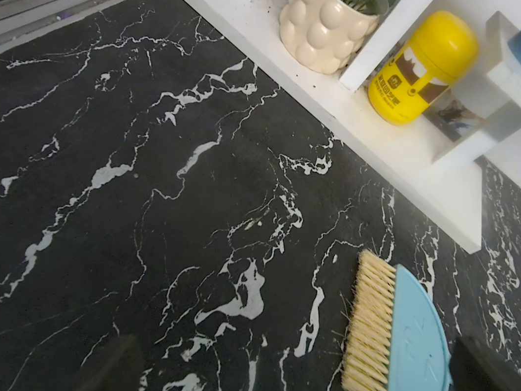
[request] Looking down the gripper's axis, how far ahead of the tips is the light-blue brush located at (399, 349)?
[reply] 4.5 in in the pointing direction.
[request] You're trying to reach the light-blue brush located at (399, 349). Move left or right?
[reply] Right, judging by the image.
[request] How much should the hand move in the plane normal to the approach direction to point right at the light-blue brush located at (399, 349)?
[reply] Move 3.2 in right and 6.2 in down.
